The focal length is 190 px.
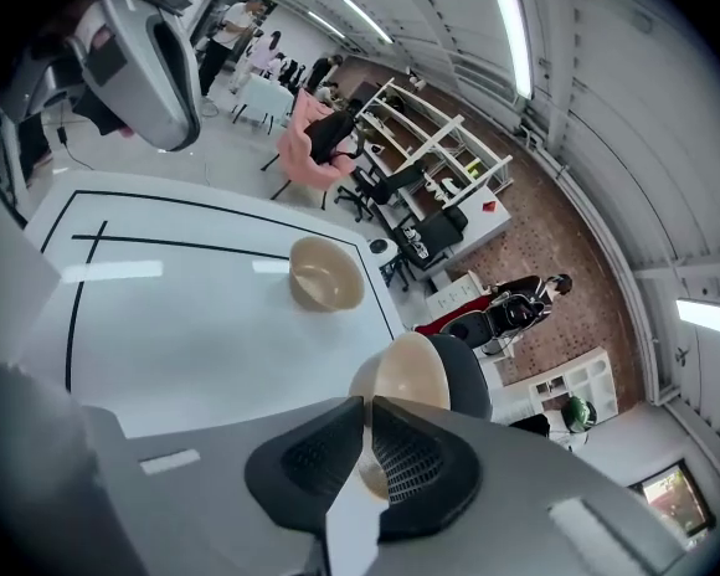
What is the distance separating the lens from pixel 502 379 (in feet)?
7.325

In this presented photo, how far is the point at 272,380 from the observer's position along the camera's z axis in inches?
6.94

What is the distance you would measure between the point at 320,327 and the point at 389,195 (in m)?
2.456

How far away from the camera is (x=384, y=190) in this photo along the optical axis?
224.8 centimetres

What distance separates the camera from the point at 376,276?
0.429 meters

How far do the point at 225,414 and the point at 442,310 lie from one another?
261.8 cm

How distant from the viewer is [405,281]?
233.4cm

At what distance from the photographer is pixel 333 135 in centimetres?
142.6

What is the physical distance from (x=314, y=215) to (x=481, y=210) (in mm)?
1962

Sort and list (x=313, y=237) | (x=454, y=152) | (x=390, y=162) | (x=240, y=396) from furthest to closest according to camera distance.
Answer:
(x=390, y=162), (x=454, y=152), (x=313, y=237), (x=240, y=396)

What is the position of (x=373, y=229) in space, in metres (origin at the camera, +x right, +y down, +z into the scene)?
(0.185, -0.859, 2.673)

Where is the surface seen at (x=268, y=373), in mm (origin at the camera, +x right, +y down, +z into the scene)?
(-99, 89, 178)

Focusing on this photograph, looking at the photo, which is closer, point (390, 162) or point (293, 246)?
point (293, 246)

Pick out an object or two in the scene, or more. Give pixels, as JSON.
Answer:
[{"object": "held bowl", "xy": [409, 369]}]

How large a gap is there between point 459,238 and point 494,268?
35.03 inches

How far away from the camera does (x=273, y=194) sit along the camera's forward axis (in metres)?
1.683

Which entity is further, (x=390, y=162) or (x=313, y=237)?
(x=390, y=162)

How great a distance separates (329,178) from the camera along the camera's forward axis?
166.6 centimetres
